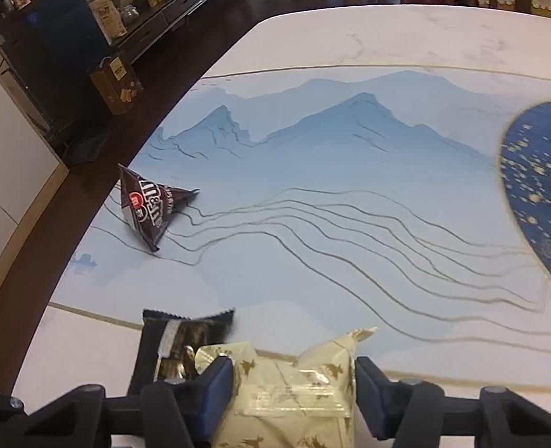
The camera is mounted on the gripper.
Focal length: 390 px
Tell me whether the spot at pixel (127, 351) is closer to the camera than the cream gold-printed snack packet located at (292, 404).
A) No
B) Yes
A

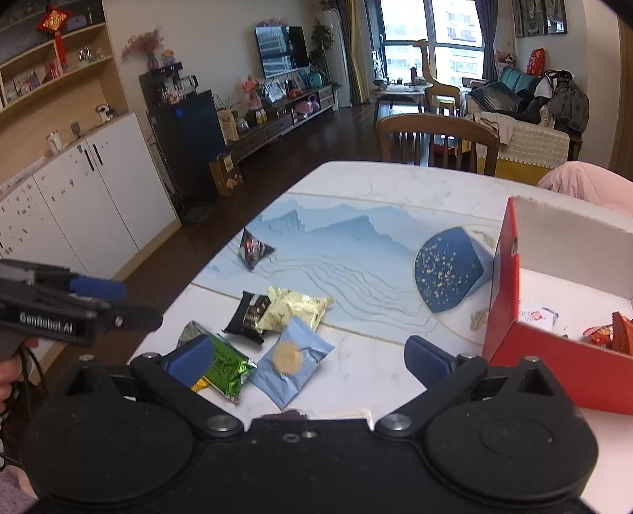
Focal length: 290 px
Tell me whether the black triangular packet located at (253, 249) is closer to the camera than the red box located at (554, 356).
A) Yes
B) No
B

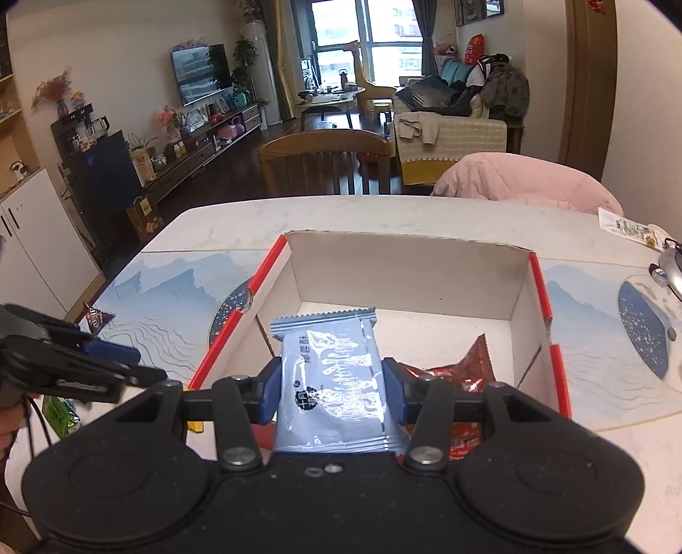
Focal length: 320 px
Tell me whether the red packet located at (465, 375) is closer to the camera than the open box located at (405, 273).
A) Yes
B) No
A

